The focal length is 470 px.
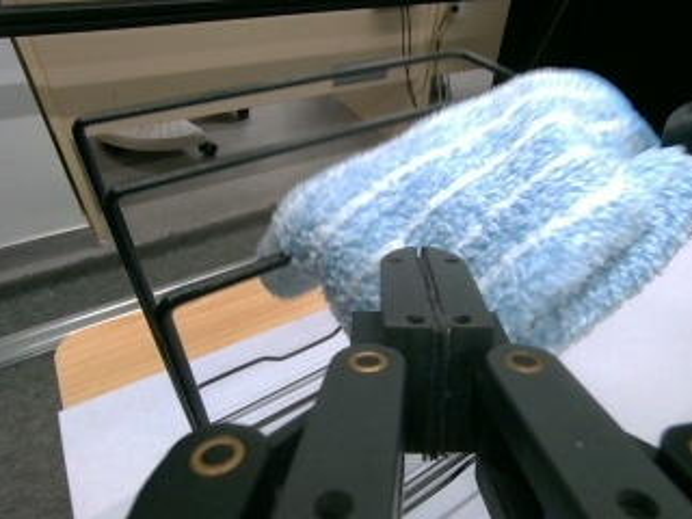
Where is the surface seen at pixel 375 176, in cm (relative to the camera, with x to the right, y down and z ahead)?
(0.7, -2.0, 11.3)

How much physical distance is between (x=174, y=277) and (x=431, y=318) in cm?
135.4

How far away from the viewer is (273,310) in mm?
480

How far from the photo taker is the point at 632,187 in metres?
0.135

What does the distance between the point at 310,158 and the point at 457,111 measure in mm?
1746

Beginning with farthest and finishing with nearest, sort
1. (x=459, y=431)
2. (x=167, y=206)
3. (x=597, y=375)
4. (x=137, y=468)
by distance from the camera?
(x=167, y=206)
(x=597, y=375)
(x=137, y=468)
(x=459, y=431)

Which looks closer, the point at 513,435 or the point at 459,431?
the point at 513,435

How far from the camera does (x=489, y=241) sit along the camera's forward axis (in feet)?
0.357

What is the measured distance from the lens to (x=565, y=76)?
15.9 centimetres

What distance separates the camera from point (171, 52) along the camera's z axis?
1.239 meters

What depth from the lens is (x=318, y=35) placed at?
141.1 cm

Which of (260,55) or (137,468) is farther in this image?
(260,55)

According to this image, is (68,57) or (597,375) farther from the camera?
(68,57)

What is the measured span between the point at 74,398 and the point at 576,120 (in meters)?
0.426

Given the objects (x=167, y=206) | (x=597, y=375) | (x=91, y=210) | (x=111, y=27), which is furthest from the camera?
(x=167, y=206)

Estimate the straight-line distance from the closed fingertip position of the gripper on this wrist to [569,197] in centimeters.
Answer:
5.1

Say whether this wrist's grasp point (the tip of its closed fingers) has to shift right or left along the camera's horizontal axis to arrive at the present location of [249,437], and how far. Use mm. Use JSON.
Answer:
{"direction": "left", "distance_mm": 27}

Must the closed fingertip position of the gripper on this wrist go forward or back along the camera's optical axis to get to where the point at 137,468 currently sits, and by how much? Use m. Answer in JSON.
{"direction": "forward", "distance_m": 0.230}

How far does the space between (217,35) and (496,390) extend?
1401 mm

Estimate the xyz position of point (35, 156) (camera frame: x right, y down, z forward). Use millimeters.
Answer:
(-762, -253, 1189)

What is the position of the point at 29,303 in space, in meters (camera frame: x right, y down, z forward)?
(-0.819, 0.115, 1.252)

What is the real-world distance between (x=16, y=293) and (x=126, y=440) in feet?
3.790

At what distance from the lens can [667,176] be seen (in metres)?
0.136

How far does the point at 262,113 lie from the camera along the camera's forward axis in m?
2.110

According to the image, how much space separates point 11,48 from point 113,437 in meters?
1.053

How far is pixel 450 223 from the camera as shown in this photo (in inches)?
4.30

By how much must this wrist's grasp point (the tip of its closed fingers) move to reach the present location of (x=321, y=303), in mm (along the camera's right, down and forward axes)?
(-40, 38, 374)
